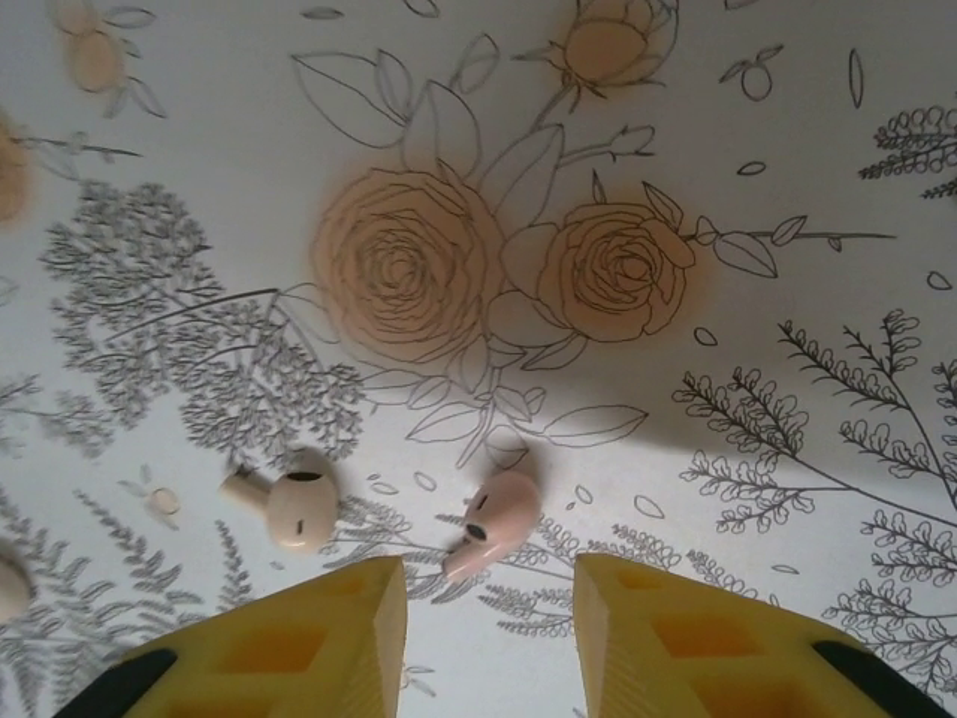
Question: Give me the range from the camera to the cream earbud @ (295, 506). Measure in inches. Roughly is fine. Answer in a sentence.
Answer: From the lens, the cream earbud @ (295, 506) is about 5 in away.

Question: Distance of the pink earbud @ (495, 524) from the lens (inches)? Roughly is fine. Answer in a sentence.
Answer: The distance from the camera to the pink earbud @ (495, 524) is 5 in.

